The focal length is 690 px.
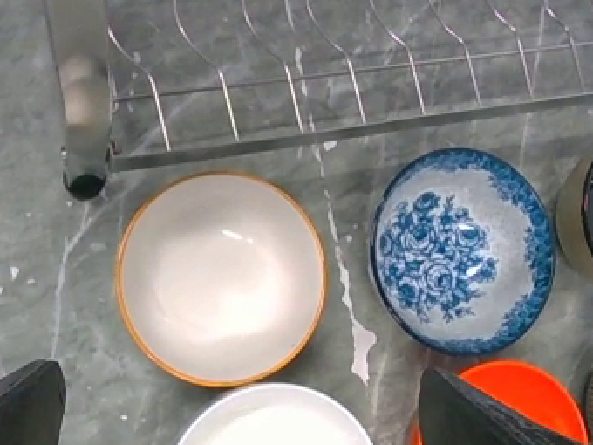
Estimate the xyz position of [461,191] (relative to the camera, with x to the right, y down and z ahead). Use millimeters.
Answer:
(101, -18, 435)

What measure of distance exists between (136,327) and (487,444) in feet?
0.865

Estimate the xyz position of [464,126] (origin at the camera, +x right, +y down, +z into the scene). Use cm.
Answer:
(11.2, -6.3, 47.6)

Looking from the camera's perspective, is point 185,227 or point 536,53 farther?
point 536,53

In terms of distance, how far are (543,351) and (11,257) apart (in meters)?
0.348

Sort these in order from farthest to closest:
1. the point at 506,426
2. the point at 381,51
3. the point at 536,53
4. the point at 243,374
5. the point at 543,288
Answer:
the point at 536,53, the point at 381,51, the point at 543,288, the point at 243,374, the point at 506,426

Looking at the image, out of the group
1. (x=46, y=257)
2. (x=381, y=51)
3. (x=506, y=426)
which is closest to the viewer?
(x=506, y=426)

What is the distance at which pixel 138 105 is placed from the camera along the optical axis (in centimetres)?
40.5

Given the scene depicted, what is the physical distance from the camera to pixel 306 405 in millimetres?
346

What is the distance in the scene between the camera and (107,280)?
38.4 cm

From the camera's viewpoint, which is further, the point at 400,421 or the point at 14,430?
the point at 400,421

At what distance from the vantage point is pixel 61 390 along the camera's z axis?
0.148m

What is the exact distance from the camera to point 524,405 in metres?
0.410

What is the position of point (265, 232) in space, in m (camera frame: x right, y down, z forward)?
(-0.018, 0.007, 0.391)

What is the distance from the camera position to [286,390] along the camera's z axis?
0.340 meters

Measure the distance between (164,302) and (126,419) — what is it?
0.232 feet

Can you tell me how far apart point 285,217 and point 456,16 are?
8.13 inches

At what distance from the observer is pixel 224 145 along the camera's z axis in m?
0.416

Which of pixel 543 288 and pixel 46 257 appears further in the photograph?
pixel 543 288

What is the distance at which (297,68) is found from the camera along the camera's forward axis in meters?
0.442

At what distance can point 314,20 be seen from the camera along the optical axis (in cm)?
45.1

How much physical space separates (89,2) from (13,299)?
204 millimetres

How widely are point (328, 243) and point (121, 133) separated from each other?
14.2 centimetres
